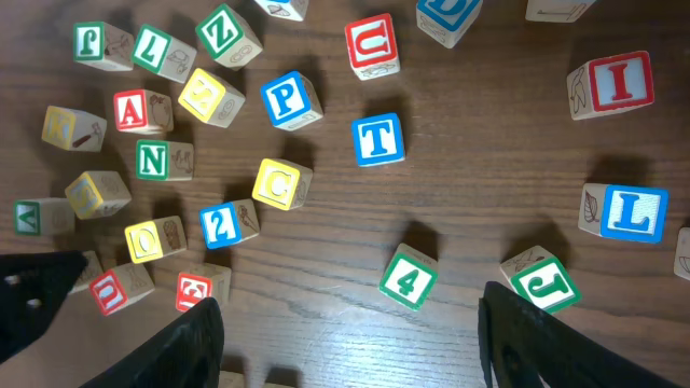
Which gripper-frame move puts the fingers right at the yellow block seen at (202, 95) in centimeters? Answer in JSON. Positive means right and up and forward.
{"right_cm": -10.2, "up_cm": 3.0, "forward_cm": 18.6}
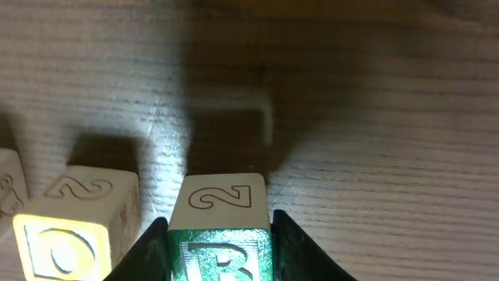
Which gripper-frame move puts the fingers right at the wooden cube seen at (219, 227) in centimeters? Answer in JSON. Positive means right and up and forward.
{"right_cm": 0.2, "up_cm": 1.3, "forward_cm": -0.8}
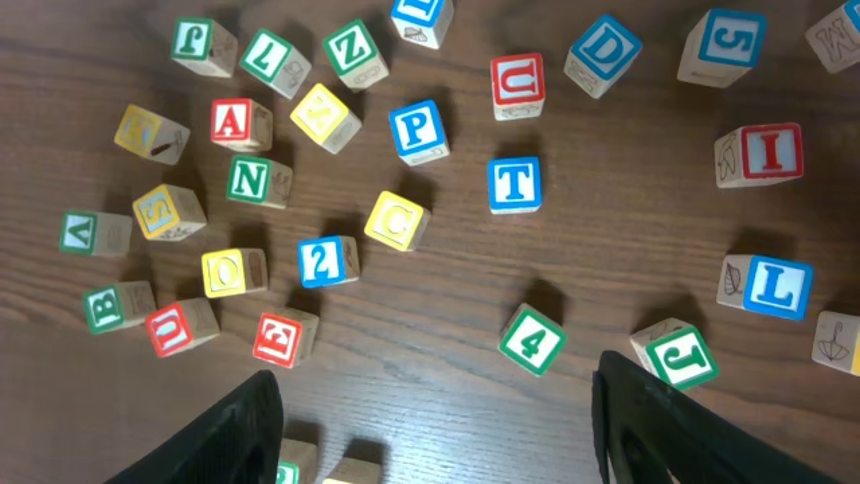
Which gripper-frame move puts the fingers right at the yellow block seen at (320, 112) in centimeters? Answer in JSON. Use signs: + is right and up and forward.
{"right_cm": -6.9, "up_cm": 2.9, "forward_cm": 21.8}
